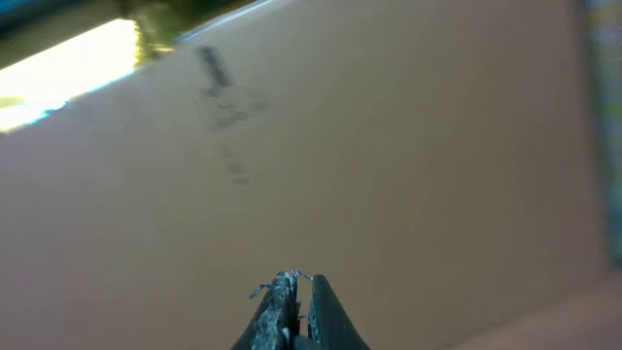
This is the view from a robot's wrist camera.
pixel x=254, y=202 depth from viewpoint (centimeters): 56.4
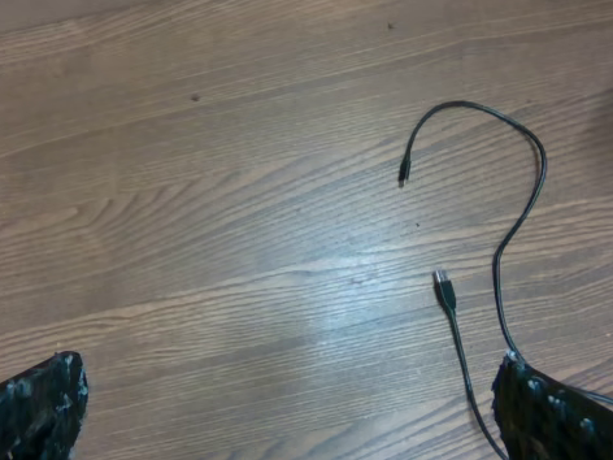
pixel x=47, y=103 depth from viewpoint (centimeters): 50.1
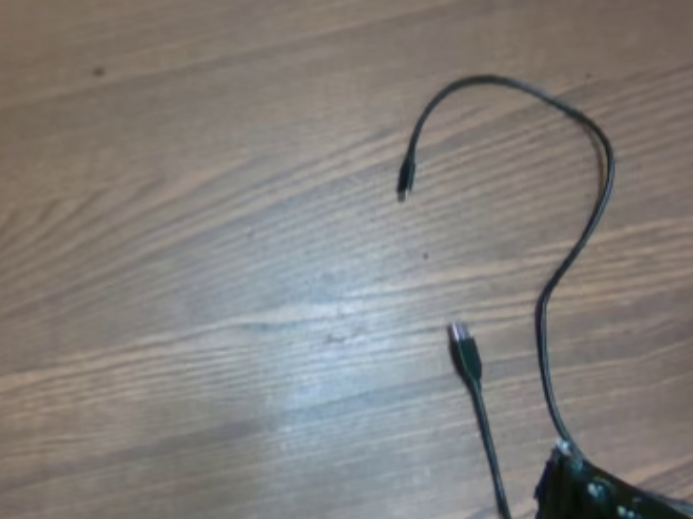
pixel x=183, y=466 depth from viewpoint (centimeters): 41.2
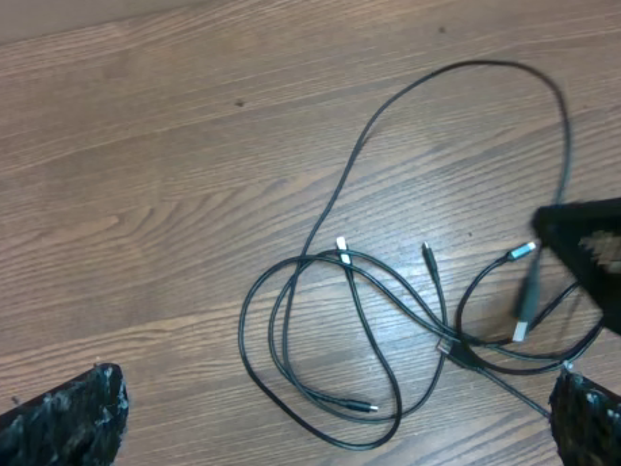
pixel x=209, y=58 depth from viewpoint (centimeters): 53.9
